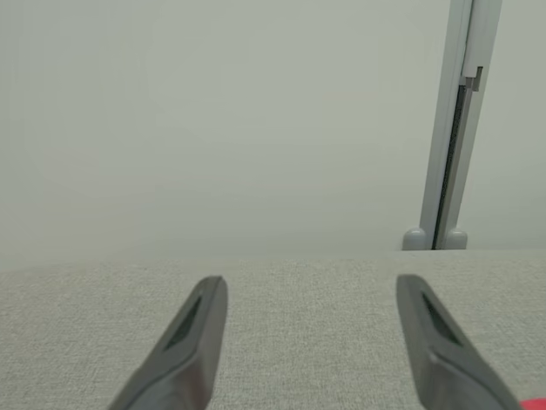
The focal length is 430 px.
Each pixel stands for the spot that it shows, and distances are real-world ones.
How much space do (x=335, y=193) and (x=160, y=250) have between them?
32.9cm

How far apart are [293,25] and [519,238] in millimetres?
524

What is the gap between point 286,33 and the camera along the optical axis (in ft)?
2.09

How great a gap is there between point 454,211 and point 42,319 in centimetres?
63.7

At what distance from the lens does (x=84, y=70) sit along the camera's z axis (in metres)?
0.68

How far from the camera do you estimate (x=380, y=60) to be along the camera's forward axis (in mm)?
643

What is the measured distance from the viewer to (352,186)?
0.72 m

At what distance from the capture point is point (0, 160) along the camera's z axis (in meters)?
0.74

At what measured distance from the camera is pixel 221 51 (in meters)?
0.65

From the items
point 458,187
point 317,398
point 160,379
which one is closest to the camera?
point 160,379

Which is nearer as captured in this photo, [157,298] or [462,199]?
[157,298]

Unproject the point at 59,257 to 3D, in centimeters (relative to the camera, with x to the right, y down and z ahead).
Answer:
(-37.8, 9.6, 79.8)

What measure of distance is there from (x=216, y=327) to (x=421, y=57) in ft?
2.11

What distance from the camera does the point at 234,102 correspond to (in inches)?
26.81

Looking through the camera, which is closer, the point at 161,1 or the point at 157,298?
the point at 157,298

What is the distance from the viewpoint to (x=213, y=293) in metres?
0.09

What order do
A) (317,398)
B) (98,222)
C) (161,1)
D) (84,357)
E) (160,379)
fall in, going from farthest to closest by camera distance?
(98,222), (161,1), (84,357), (317,398), (160,379)

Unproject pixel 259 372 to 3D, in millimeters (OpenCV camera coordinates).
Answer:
(-9, 104, 257)

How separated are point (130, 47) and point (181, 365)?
66.2 cm

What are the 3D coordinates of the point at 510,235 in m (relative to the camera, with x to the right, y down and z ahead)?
(0.435, 0.054, 0.736)

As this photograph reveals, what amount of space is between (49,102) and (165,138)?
17.4 cm

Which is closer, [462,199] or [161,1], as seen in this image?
[161,1]

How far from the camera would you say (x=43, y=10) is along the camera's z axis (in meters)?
0.65
